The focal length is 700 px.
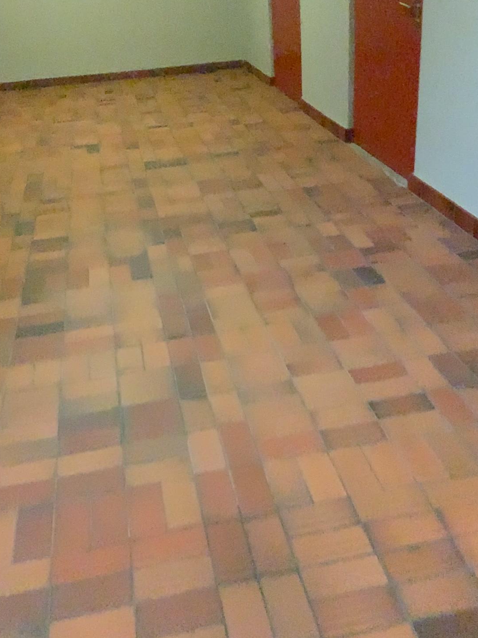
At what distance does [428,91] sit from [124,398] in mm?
2444

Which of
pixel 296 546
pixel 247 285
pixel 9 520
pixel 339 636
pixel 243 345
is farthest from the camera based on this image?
pixel 247 285

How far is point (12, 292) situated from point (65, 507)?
152cm

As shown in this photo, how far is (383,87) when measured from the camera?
173 inches

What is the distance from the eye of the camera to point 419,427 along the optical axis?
2.21 meters

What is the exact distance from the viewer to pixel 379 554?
1786mm

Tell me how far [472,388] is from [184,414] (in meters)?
0.97

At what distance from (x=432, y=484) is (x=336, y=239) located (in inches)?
71.6

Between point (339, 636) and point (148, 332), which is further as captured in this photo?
point (148, 332)

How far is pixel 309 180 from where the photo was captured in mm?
4475

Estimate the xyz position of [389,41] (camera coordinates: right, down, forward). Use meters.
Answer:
(0.91, -1.68, 4.20)

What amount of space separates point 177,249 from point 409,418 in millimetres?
1715

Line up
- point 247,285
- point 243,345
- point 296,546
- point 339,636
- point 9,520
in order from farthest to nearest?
point 247,285 → point 243,345 → point 9,520 → point 296,546 → point 339,636

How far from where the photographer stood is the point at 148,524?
1.92 m

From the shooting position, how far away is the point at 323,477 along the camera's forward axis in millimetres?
2043

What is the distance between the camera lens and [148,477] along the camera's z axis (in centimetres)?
209

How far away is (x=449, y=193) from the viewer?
3.73 meters

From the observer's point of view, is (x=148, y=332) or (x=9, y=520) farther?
(x=148, y=332)

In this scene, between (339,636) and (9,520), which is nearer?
(339,636)

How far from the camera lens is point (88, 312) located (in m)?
3.02

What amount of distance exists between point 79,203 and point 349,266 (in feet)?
6.22

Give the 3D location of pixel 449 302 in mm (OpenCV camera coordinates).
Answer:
(870, -69, 2920)

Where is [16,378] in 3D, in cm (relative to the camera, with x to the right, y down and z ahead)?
(-83, 22, 260)
